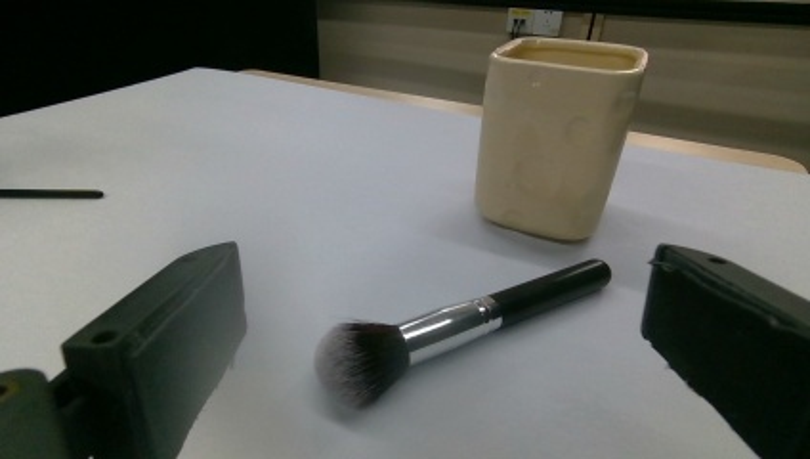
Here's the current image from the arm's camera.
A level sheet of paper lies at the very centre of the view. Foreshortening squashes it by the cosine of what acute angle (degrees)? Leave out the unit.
56
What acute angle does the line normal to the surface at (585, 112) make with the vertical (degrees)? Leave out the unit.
89
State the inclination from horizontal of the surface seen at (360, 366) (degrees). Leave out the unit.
51
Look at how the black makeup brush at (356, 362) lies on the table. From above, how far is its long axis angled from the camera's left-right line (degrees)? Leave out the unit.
23
